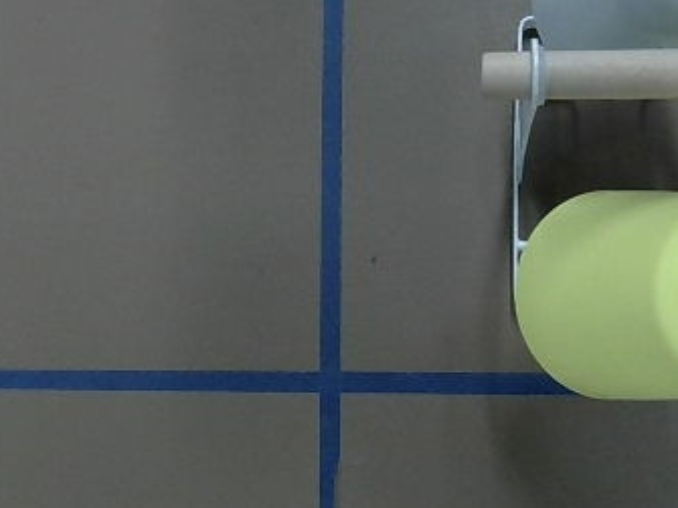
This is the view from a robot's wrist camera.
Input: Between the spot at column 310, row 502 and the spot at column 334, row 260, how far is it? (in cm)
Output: 11.3 cm.
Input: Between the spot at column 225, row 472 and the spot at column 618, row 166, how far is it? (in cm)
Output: 23.0 cm.
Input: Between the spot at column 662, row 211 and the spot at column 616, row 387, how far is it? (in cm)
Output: 6.2 cm.
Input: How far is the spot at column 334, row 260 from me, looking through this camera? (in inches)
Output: 17.4 in.
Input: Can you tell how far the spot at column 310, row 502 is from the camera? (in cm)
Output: 43.6 cm.
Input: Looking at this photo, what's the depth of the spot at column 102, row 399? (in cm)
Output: 45.7 cm.
